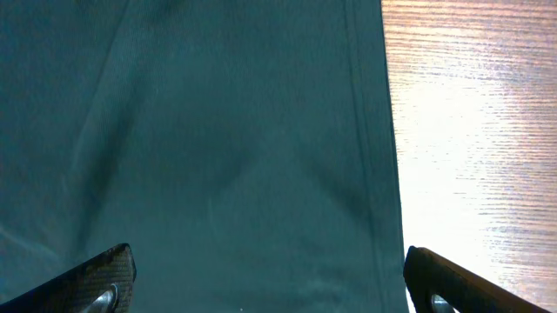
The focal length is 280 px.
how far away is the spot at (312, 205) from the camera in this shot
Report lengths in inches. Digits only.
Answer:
7.9
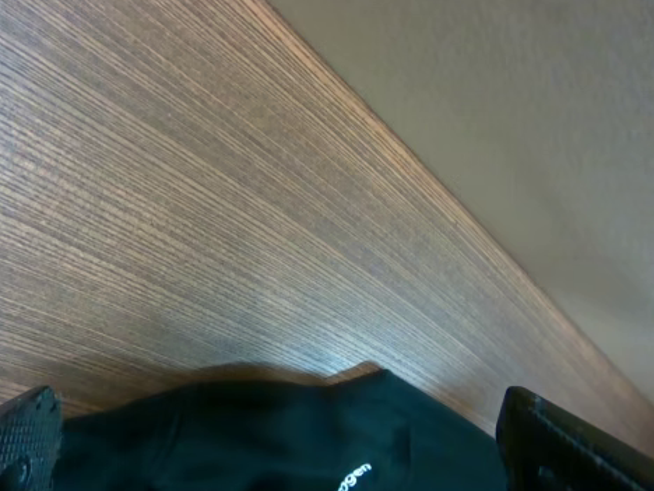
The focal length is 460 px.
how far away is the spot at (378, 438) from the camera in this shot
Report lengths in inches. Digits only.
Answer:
13.0
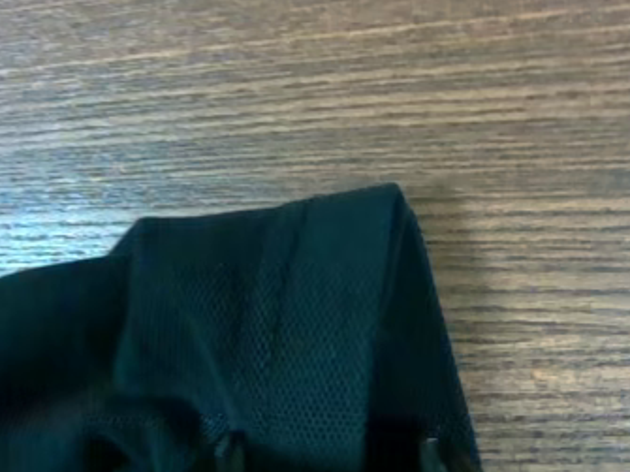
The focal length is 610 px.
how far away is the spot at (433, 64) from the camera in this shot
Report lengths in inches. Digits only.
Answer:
4.4
